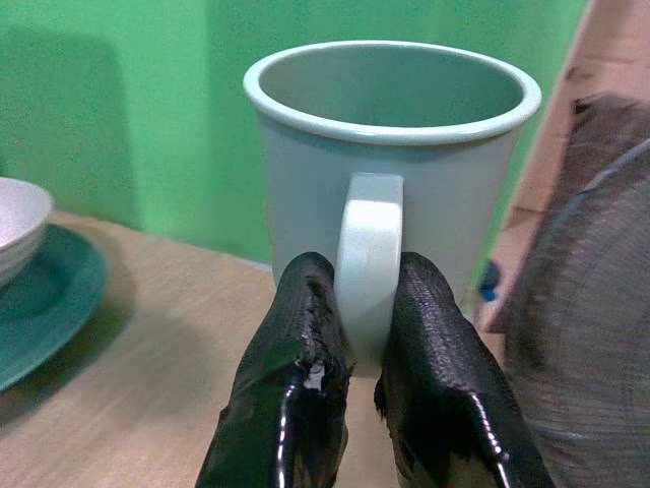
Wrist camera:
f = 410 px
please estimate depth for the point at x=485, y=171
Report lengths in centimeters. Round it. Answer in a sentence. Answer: Along the camera's viewing axis, the point at x=485, y=171 is 10 cm out.
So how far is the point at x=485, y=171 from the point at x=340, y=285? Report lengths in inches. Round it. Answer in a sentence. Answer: The actual distance between the point at x=485, y=171 and the point at x=340, y=285 is close to 2 in.
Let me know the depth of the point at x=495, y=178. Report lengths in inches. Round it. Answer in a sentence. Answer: From the lens, the point at x=495, y=178 is about 4 in away.
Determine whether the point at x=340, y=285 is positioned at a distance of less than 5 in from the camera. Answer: yep
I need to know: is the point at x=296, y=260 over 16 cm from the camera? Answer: nope
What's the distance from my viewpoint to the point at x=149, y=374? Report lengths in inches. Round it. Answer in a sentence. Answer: Seen from the camera, the point at x=149, y=374 lies at a depth of 10 in.
